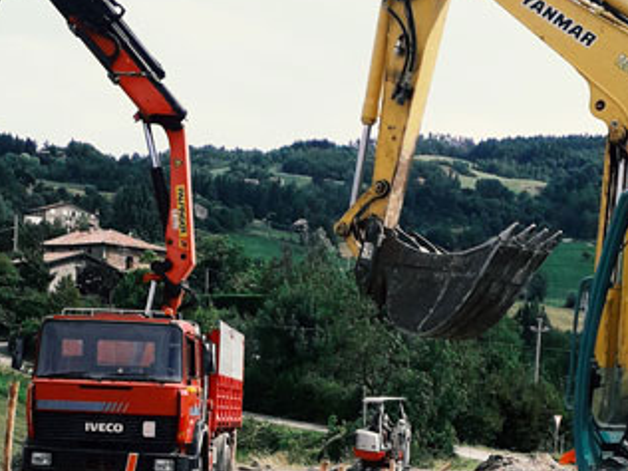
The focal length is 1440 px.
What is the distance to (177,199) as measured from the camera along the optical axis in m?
20.4

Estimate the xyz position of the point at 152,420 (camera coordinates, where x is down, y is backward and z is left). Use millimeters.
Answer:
(2211, -17163, 1937)

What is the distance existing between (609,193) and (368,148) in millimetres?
3272

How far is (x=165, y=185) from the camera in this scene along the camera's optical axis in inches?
802

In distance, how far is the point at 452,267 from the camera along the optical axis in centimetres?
1319

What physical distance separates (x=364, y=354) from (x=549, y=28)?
43944 mm

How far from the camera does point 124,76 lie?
20.1 metres

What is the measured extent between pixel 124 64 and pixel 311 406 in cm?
4159

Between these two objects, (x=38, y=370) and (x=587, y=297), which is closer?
(x=587, y=297)

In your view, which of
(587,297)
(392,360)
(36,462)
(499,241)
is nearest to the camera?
(587,297)

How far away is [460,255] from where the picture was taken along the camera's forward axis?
13172mm

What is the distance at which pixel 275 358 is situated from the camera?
6230 centimetres

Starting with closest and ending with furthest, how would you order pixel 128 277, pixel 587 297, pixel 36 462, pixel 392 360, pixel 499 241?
pixel 587 297
pixel 499 241
pixel 36 462
pixel 392 360
pixel 128 277

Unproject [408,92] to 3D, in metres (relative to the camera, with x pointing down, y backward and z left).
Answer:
(-1.44, -14.58, -0.95)

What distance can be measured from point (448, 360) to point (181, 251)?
110 feet

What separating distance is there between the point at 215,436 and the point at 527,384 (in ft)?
135

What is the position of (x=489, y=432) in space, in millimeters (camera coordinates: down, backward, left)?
(7766, -57147, -6931)

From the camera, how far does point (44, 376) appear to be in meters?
17.5

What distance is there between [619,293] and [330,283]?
173 feet

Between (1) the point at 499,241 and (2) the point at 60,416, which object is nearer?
(1) the point at 499,241

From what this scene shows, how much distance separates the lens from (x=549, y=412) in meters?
58.9

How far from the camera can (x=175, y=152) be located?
65.9ft
